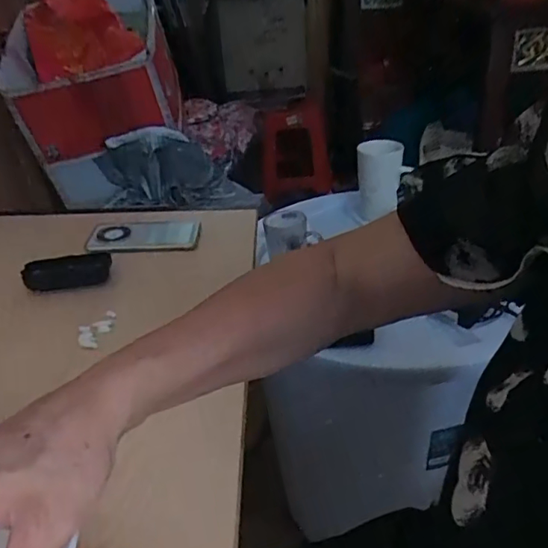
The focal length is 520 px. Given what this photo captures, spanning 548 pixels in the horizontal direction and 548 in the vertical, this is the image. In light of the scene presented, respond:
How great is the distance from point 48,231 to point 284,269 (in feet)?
1.920

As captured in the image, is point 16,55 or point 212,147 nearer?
point 16,55

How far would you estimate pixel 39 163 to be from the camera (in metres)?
1.320

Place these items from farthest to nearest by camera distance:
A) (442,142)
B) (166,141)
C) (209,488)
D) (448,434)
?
(442,142) > (166,141) > (448,434) > (209,488)

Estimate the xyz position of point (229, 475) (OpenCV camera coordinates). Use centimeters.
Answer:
(-3.7, 16.8, 43.7)

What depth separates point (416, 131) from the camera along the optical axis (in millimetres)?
2755

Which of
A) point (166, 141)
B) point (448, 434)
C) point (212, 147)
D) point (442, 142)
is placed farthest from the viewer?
point (442, 142)

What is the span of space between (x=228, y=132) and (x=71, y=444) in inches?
64.50

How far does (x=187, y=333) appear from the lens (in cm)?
32.7

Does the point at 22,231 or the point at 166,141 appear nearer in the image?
the point at 22,231

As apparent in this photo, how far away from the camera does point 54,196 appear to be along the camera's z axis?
1.445 meters

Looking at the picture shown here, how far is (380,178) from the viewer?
100.5 cm

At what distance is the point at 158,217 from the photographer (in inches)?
33.38

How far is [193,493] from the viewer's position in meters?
0.423

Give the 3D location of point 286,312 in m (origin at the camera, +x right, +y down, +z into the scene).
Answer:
(0.009, 0.027, 0.369)

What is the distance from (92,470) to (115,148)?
1213 millimetres

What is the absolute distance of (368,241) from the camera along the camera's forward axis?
15.87 inches

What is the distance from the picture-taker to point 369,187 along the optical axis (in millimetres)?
1007

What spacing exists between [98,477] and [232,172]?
5.233ft

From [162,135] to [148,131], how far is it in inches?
1.45

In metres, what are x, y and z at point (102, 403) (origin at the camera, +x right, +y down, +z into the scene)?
(-0.086, 0.065, 0.264)

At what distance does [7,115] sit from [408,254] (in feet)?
4.002
